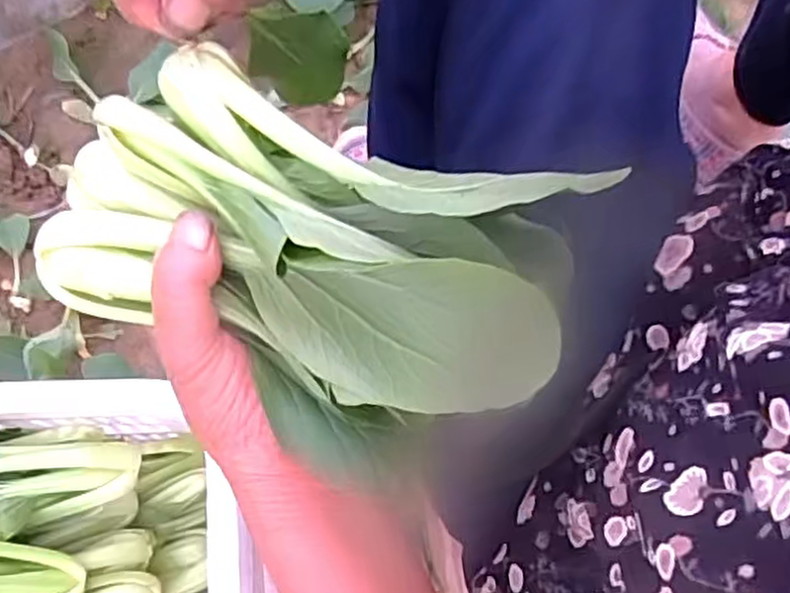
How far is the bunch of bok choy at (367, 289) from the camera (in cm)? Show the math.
Edge pixels: (67, 169), (559, 354)
Physical size ~ 20.5 cm
Apparent size = sqrt((559 - 67)**2 + (354 - 169)**2) = 526 px
Focal length ~ 720 px
Distance from the camera = focal length * physical size / apparent size = 720 * 20.5 / 526 = 28.1 cm
